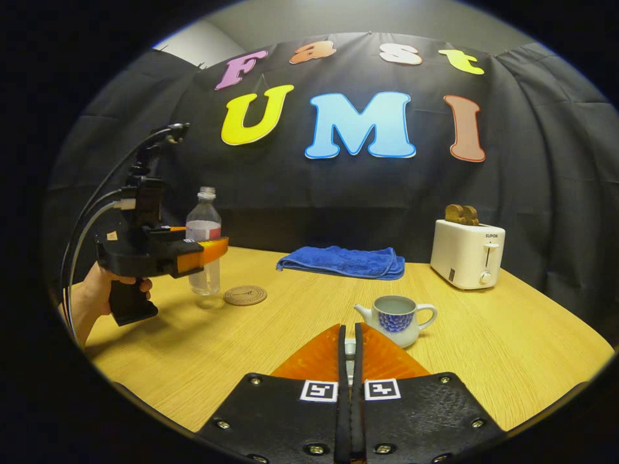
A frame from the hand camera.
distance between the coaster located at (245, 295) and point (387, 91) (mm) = 813
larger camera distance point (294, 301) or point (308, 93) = point (308, 93)
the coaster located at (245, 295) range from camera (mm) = 385
